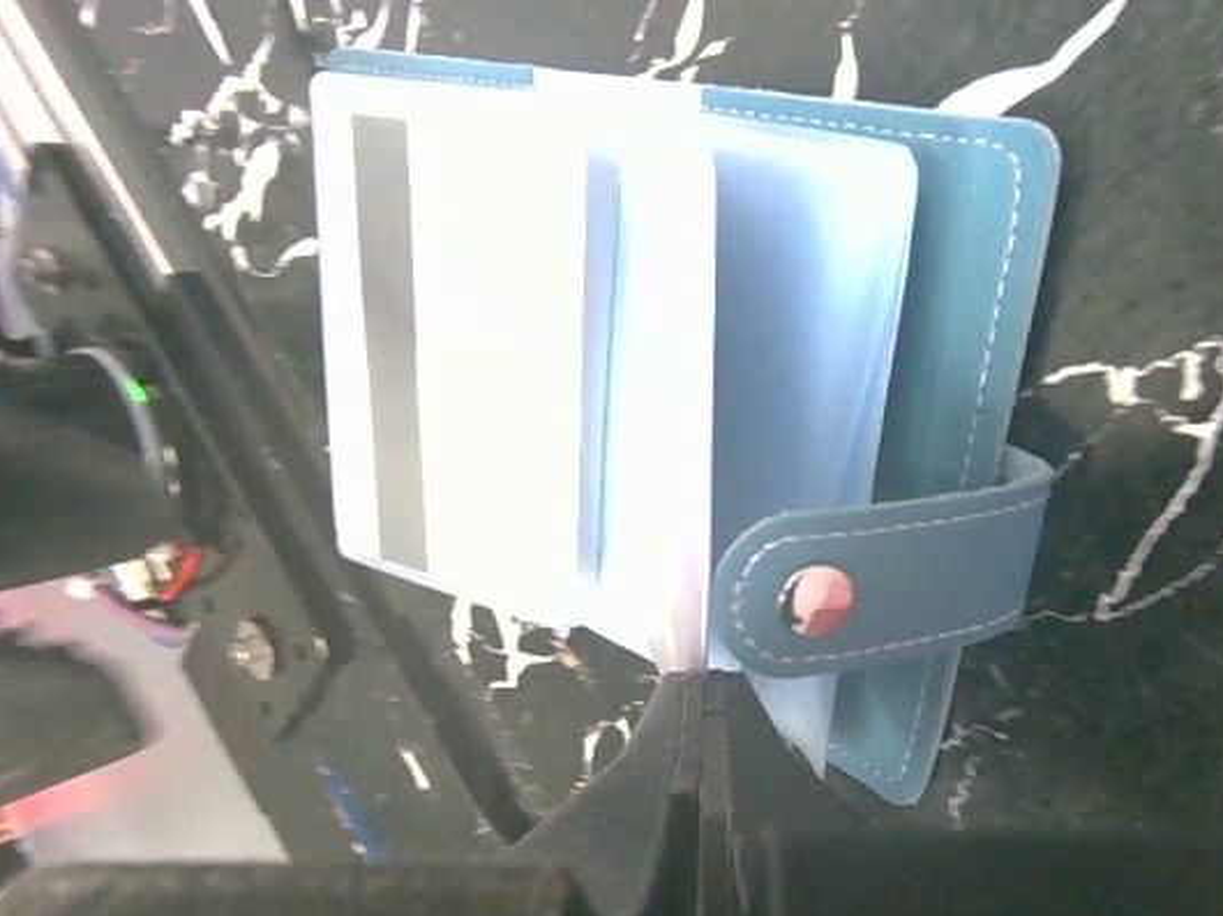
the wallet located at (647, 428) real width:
9.3 cm
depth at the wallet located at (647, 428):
16.5 cm
